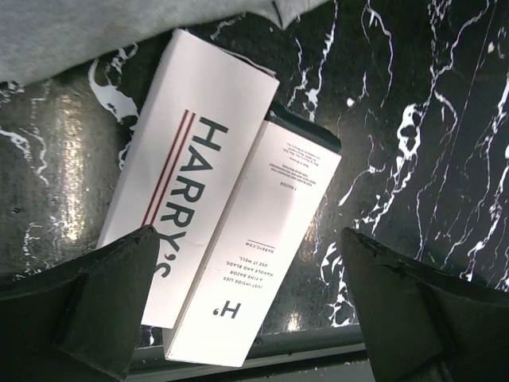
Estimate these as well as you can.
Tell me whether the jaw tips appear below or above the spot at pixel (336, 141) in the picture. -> below
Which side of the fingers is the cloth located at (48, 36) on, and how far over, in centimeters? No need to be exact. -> 9 centimeters to the left
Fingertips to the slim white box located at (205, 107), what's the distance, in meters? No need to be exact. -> 0.07 meters
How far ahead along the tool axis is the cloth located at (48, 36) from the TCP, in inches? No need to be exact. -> 2 inches
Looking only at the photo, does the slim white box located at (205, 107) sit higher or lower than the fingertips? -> higher
